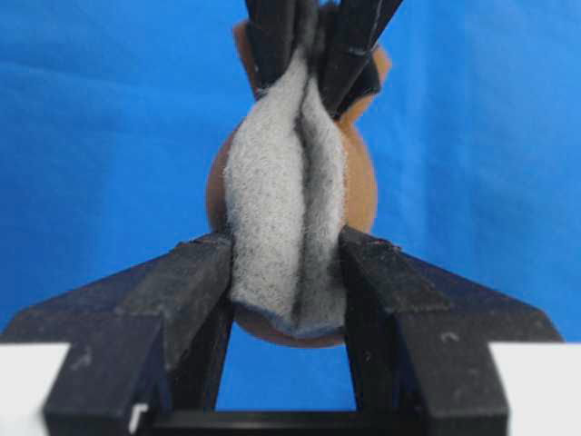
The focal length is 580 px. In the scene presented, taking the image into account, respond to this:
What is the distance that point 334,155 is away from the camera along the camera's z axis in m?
0.138

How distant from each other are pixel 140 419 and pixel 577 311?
0.938 ft

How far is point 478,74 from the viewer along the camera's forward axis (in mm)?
338

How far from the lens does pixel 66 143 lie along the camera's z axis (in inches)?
11.77

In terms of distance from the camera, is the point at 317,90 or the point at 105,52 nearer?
the point at 317,90

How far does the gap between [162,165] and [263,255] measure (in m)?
0.181

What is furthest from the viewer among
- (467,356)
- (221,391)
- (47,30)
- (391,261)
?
(47,30)

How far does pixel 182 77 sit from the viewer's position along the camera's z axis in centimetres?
31.6

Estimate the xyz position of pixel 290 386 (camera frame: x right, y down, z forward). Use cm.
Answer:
(0.5, 8.4, 28.1)

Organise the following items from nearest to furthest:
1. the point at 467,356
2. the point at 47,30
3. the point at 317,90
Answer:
the point at 467,356 → the point at 317,90 → the point at 47,30

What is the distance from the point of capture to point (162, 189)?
0.298 m

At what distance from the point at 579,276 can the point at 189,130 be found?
0.735 ft

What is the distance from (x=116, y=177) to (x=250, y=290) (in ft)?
0.610

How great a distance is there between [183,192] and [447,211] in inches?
5.55

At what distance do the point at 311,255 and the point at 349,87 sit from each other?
45 mm

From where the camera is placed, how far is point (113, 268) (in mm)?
284

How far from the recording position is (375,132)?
320 mm

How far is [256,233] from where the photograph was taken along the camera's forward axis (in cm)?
13.5

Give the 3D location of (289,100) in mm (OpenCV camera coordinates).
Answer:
(2, -29, 147)

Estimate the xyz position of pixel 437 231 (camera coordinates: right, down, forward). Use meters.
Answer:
(0.084, 0.009, 0.308)

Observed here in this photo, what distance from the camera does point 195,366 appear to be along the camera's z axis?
0.418 ft

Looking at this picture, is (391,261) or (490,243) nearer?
(391,261)

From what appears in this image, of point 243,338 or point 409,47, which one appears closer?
point 243,338
